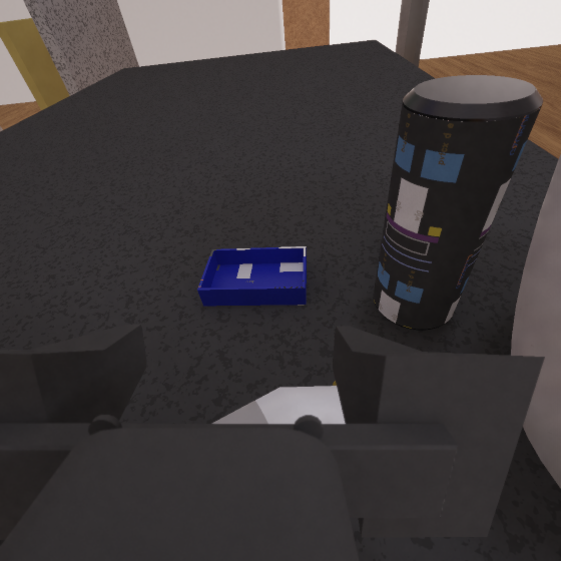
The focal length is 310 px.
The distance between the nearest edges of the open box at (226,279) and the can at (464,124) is 5 cm.
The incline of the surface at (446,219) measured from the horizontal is 90°.
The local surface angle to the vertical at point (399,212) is 0°.
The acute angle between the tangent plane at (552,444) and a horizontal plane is 74°.
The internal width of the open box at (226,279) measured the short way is 4 cm.
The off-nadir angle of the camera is 47°.
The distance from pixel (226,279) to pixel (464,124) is 19 cm.
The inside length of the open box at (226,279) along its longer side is 7 cm.
